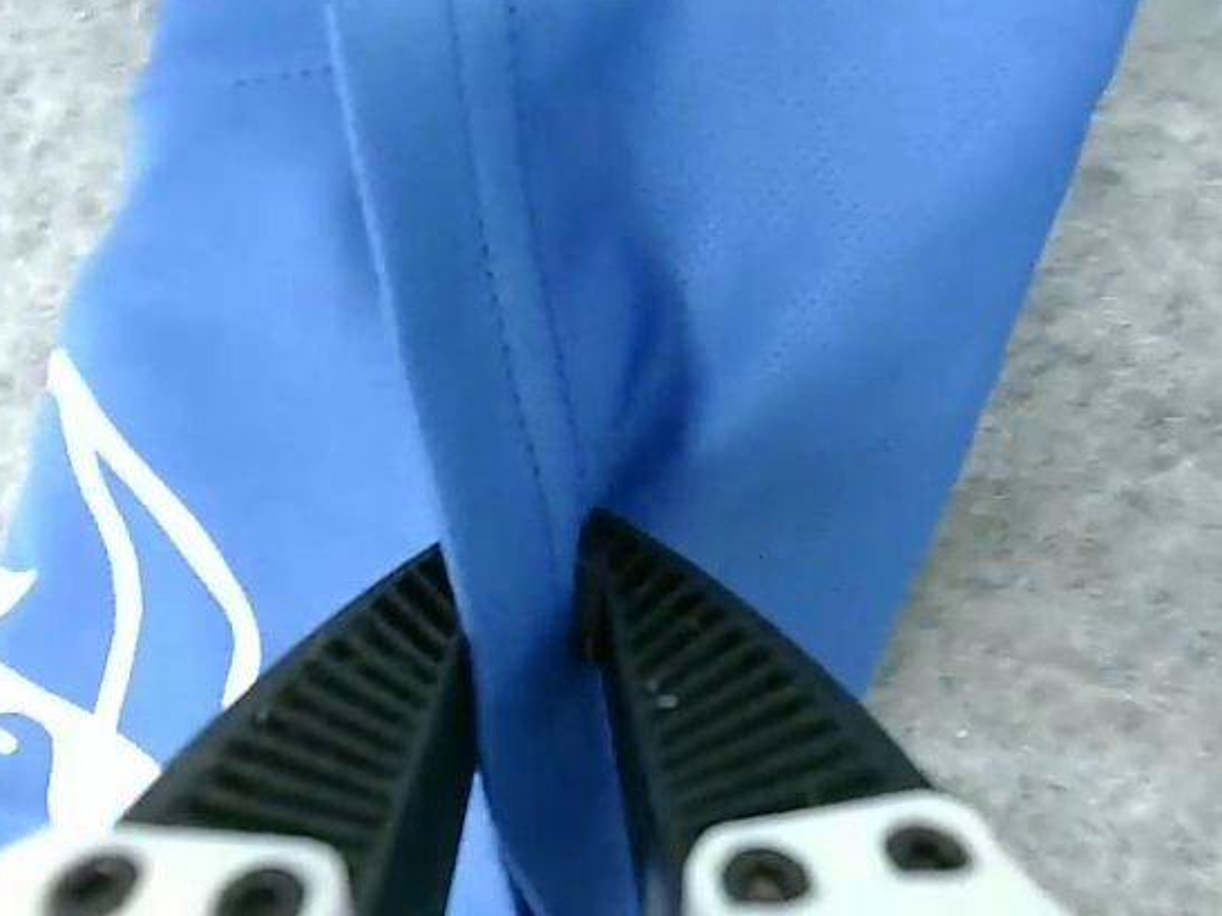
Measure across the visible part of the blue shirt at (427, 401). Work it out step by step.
Actual size ≈ 14.4 cm
Edges: (73, 293), (919, 552)
Size in the image = √((919 − 73)² + (552 − 293)²) = 885 px
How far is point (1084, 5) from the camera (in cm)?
12.7
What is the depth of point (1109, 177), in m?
0.149
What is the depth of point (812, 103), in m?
0.129
